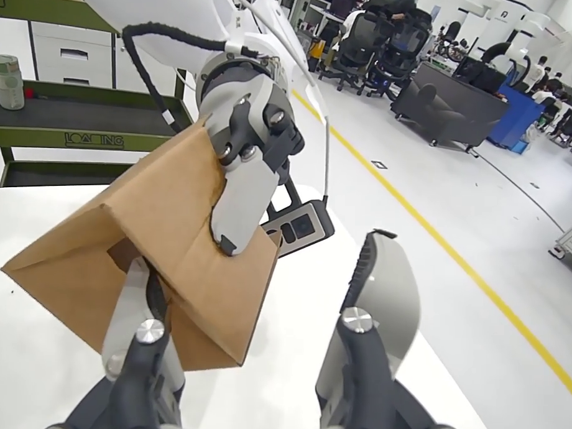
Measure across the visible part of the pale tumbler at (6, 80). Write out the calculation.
Actual size ≈ 13.9 cm
Opposite edges: (1, 54), (13, 111)
Apparent size = √((13 - 1)² + (111 - 54)²) = 58 px
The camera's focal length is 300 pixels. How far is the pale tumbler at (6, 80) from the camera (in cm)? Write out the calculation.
Depth = focal length × actual size / apparent size = 300 × 13.9 / 58 = 71.9 cm
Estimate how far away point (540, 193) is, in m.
3.386
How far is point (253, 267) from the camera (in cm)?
15.4
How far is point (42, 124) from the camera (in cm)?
79.4
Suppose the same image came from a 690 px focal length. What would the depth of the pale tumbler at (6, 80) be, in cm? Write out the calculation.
Depth = focal length × actual size / apparent size = 690 × 13.9 / 58 = 165.4 cm
